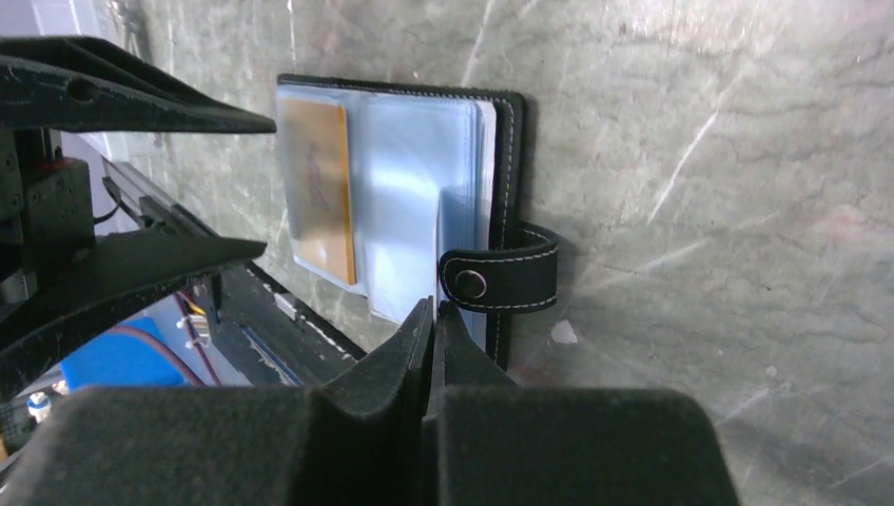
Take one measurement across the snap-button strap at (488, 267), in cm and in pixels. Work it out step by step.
Real size ≈ 3.6 cm
Edges: (439, 267), (557, 267)
Size in the image = 557 − 439 = 118 px
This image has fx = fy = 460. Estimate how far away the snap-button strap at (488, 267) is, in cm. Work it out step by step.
Distance from the camera = focal length × real size ÷ size in the image = 460 × 3.6 ÷ 118 = 14.0 cm
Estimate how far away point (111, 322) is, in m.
0.189
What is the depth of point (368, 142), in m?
0.188
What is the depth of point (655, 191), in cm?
12.1
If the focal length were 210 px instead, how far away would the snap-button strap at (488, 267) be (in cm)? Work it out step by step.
Distance from the camera = focal length × real size ÷ size in the image = 210 × 3.6 ÷ 118 = 6.4 cm
